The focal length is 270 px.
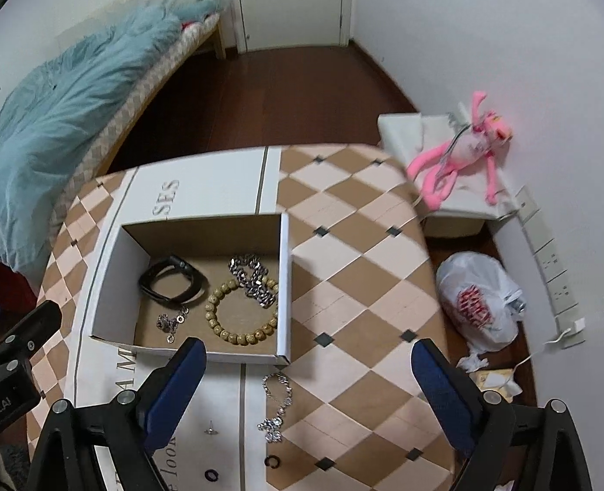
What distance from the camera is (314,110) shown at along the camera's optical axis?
122.5 cm

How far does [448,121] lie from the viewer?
77.7 cm

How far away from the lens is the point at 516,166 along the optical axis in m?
0.556

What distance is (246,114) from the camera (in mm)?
1229

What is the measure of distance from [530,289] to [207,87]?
76.24 inches

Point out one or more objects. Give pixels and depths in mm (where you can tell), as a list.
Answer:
- sparkly silver bracelet (277, 405)
- stud earring (210, 429): 196 mm
- wooden bead bracelet (241, 314)
- white plastic bag (479, 301): 510 mm
- black watch band (170, 280)
- open cardboard box (284, 275): 198 mm

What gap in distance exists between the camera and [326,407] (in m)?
0.207

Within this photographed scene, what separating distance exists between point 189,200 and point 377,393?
321 millimetres

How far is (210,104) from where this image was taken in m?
1.323

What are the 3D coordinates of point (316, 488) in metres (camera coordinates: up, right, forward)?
(-0.215, 0.012, 0.165)

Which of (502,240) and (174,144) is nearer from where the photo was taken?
(502,240)

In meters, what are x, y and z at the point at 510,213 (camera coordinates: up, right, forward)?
(0.108, 0.605, 0.606)

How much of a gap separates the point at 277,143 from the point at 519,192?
36.52 inches

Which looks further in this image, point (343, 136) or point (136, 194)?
point (343, 136)

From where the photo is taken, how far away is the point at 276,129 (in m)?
1.144

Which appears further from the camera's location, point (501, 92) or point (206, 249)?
point (501, 92)

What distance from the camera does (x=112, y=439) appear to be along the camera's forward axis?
43 mm

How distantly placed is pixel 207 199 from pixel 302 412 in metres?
0.276
